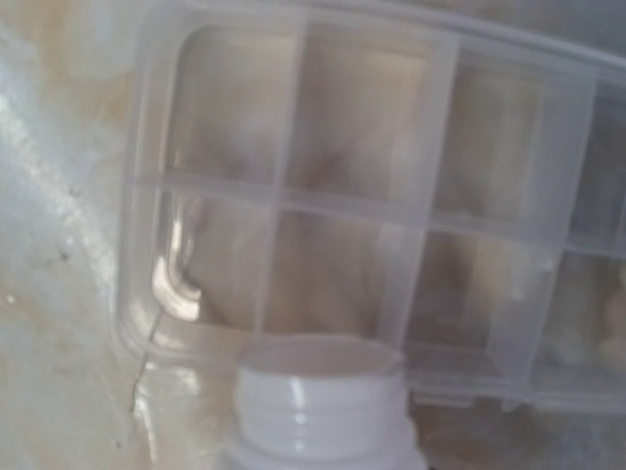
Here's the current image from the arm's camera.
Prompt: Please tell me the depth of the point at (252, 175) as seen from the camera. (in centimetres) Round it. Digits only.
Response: 10

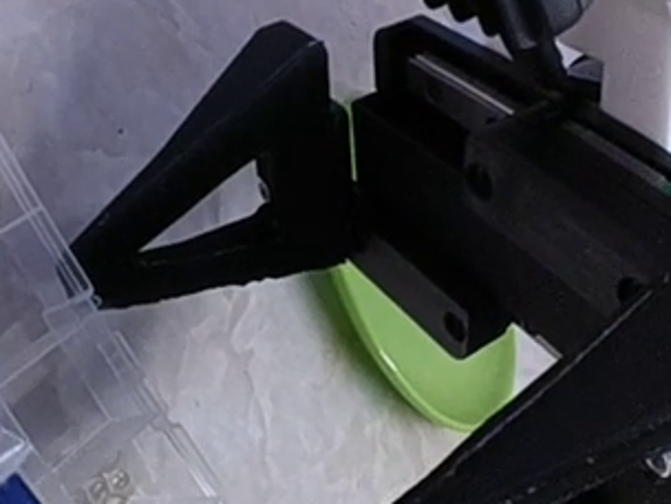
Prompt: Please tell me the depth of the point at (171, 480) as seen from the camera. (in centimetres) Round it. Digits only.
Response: 19

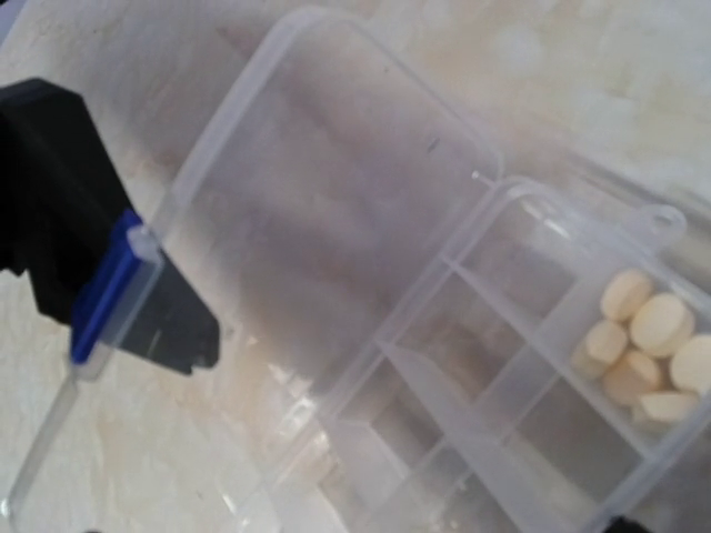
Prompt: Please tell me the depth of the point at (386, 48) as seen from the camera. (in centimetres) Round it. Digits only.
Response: 18

